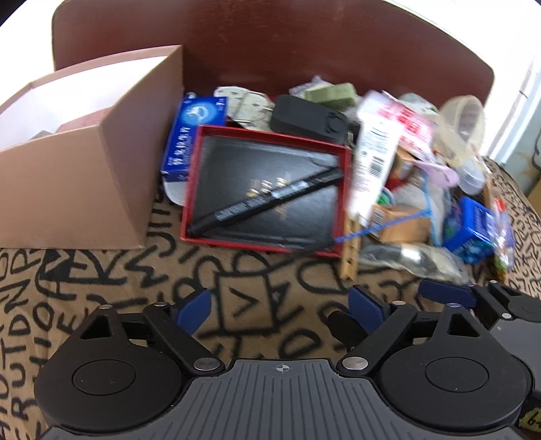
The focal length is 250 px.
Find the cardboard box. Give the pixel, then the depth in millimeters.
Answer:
(85, 176), 125 millimeters

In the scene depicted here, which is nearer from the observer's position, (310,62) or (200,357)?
(200,357)

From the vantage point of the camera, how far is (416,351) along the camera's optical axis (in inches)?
2.36

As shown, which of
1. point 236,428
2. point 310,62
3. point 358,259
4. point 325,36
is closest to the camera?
point 236,428

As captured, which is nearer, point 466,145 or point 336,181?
point 336,181

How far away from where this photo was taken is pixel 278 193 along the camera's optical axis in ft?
0.696

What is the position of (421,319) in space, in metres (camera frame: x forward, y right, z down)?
(0.084, 0.055, 0.035)

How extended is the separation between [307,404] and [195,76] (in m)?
0.402

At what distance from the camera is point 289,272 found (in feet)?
0.686

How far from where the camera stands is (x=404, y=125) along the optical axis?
0.251 m

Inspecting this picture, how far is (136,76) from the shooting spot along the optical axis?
0.280 m

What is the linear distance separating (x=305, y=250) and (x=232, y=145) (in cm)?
11.5

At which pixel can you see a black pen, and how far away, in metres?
(267, 200), 0.211 metres

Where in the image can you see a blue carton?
(470, 234)

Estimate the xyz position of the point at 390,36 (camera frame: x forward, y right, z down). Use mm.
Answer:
(291, 179, -315)

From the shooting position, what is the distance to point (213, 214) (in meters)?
0.202

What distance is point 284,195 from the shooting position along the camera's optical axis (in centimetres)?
21.3

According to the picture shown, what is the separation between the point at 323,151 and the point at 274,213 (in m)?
0.075

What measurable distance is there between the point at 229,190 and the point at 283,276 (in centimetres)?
8.6

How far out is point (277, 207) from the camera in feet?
0.714
